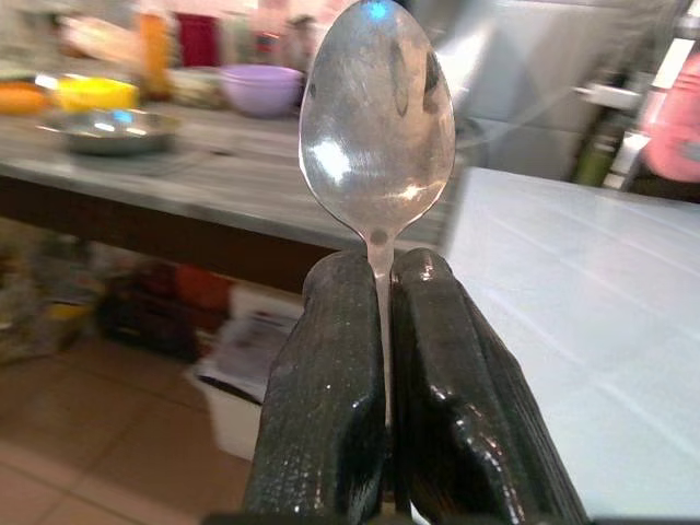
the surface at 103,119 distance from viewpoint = 615 mm
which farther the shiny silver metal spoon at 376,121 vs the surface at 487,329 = the shiny silver metal spoon at 376,121
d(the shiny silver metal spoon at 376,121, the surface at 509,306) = 236 mm
